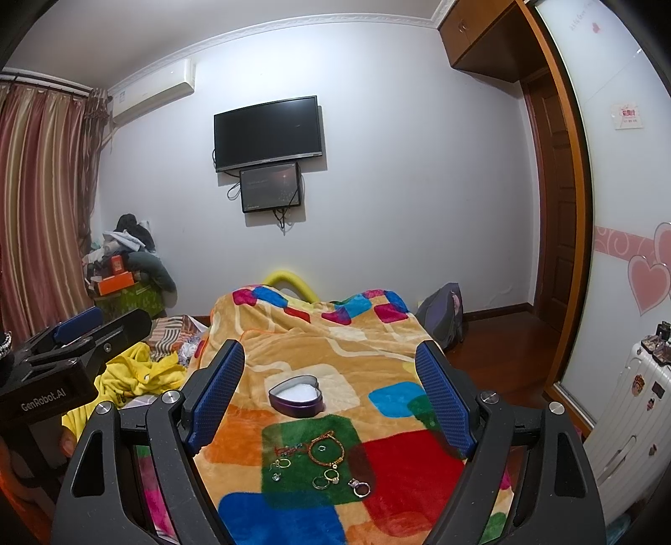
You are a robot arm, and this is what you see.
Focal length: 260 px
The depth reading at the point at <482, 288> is 5.9 feet.
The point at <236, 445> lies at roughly 1.0 feet from the camera.
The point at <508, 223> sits 5.4 feet from the camera.
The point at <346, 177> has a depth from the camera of 5.3 feet.
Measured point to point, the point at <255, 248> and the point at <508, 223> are 6.4 feet apart.
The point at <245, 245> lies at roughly 5.7 feet from the camera.
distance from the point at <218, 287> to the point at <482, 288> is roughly 6.7 feet
